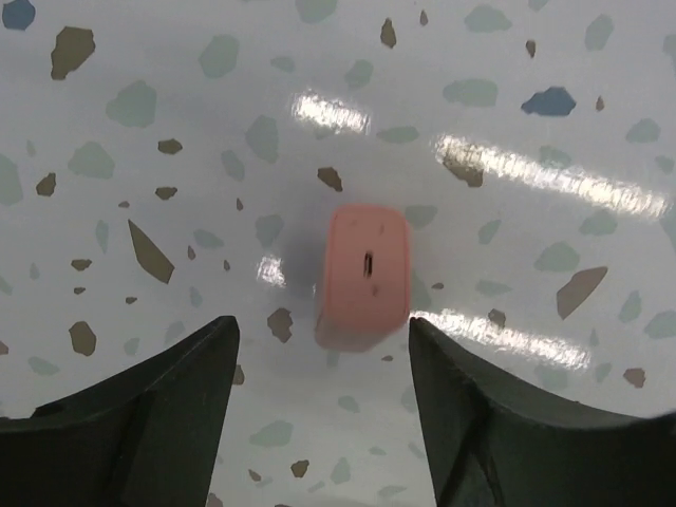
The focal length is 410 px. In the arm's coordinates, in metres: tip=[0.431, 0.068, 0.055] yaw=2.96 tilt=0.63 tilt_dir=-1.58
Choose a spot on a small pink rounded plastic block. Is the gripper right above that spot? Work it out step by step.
Small pink rounded plastic block: pixel (364, 277)
Where the gripper would land: (336, 291)
Gap right in the picture ≈ 0.016 m
Gap up in the picture ≈ 0.019 m
Picture right, in the arm's axes = (cos(yaw), sin(yaw)) = (cos(2.96), sin(2.96)) = (-0.984, 0.181)
Picture up, in the arm's axes = (-sin(yaw), cos(yaw)) = (-0.181, -0.984)
Move = gap right × picture right + gap up × picture up = 0.016 × (-0.984, 0.181) + 0.019 × (-0.181, -0.984) = (-0.019, -0.016) m
Goal = tip + move = (0.431, 0.068) + (-0.019, -0.016) = (0.412, 0.052) m
Length of the move = √((-0.019)² + (-0.016)²) = 0.025 m
Lined up (within 0.02 m)? 0.025 ≥ 0.02, so no
